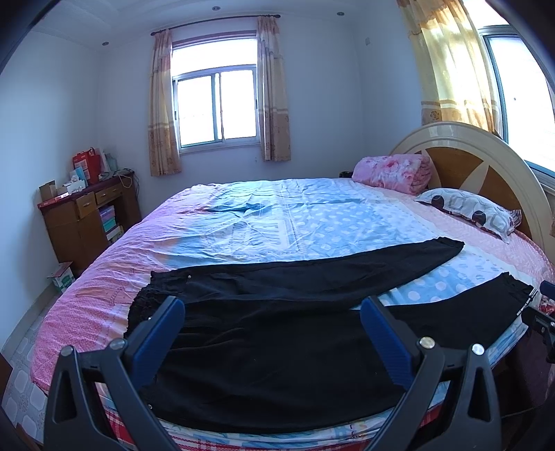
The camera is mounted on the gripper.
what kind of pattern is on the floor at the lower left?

grey tile pattern

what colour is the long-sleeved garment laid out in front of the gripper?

The garment is black.

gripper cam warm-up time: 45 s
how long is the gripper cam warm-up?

The gripper cam warm-up is 45 s.

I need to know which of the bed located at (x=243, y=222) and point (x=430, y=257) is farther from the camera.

Looks like the bed located at (x=243, y=222).

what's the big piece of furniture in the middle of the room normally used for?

sleeping on

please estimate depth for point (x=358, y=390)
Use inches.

8.6 in or so.

